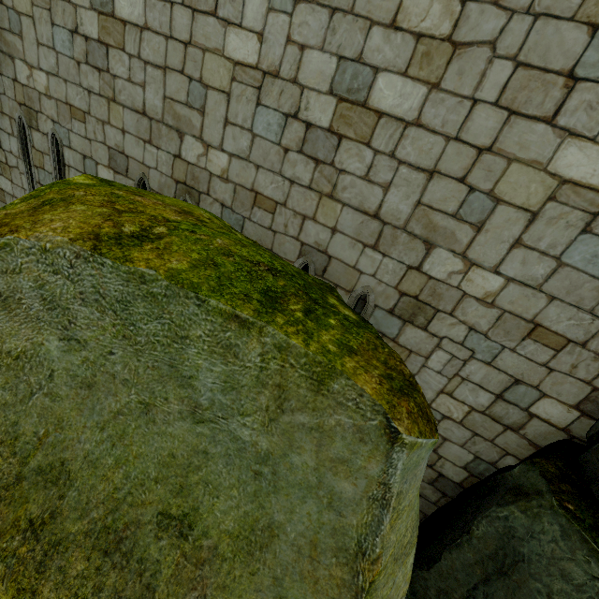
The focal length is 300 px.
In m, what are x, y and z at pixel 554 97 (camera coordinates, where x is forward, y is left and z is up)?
(2.69, -2.29, 1.81)

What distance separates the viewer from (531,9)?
2.57 metres

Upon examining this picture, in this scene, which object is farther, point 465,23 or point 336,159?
point 336,159

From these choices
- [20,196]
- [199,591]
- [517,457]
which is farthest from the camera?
[20,196]

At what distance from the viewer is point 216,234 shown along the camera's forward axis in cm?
230

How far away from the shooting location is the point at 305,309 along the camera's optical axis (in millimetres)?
1938

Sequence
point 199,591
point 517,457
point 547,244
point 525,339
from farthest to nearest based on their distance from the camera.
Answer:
point 517,457 → point 525,339 → point 547,244 → point 199,591

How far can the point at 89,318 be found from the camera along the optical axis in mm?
1800

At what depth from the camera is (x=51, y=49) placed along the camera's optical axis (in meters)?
4.89

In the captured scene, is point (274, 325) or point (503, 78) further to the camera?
point (503, 78)

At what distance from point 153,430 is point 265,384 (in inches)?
31.2

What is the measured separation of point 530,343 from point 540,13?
3178 millimetres

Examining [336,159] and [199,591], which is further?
[336,159]

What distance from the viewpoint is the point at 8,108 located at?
589 centimetres

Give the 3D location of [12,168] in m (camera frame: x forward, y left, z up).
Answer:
(6.59, 6.32, 2.87)

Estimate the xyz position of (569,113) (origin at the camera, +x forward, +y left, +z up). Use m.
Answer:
(2.69, -2.42, 1.67)

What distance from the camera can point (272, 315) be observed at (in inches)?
70.1

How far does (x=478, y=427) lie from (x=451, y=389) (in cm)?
67

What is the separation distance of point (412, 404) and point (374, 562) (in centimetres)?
79

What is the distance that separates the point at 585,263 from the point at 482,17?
8.32ft

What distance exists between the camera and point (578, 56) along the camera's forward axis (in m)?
2.54

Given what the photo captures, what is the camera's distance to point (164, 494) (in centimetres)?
179

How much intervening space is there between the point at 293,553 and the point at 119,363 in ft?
4.74
